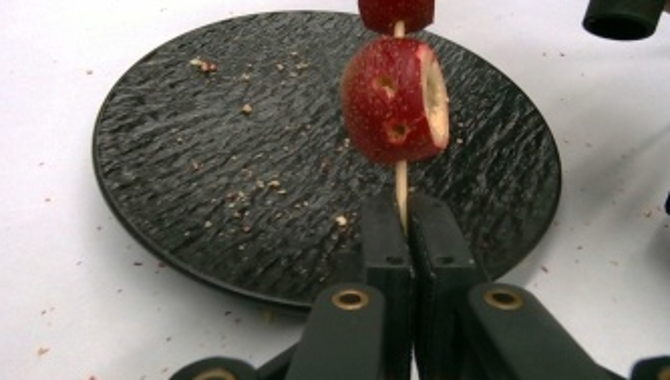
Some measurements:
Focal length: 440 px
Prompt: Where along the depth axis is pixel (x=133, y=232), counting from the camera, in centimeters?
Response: 15.1 centimeters

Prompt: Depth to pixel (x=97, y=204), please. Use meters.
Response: 0.188 meters

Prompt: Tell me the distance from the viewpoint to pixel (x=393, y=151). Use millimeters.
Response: 92 millimeters

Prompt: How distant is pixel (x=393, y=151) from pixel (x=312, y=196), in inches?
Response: 3.9 inches

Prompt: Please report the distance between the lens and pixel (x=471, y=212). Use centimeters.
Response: 18.1 centimeters

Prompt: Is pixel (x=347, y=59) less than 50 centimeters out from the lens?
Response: yep

